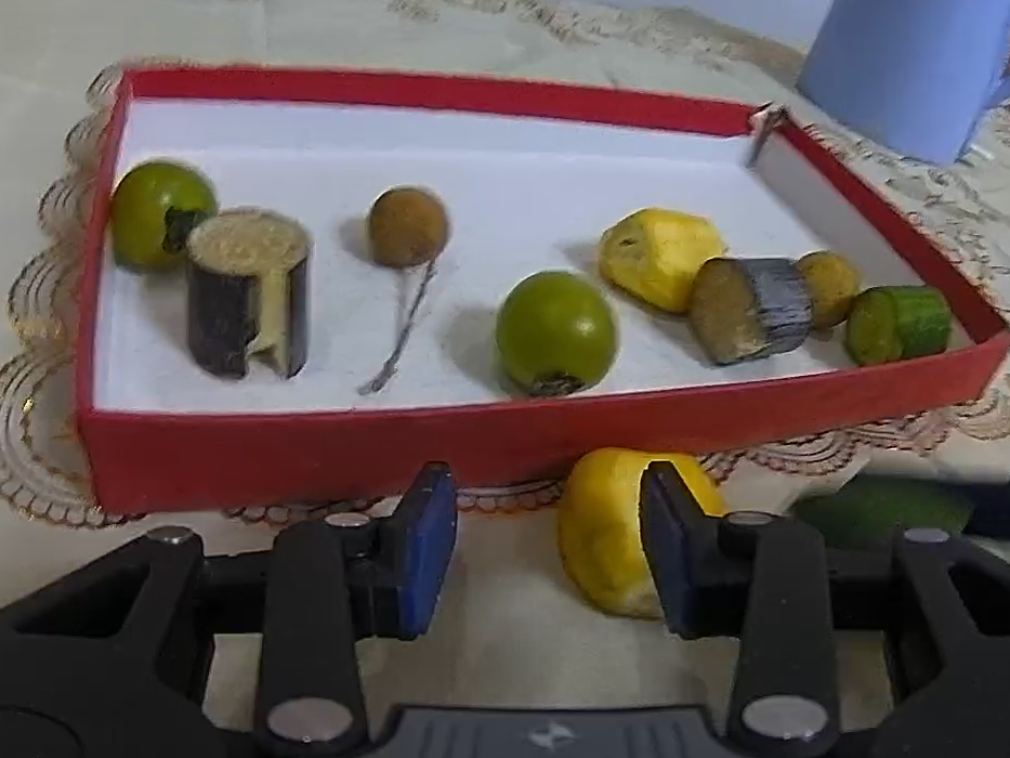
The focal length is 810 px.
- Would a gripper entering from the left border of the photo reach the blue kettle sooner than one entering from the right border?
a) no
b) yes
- a) no
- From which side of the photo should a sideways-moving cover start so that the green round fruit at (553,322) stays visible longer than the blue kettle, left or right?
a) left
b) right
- b) right
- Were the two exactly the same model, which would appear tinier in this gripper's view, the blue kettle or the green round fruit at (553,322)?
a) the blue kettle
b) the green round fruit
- a) the blue kettle
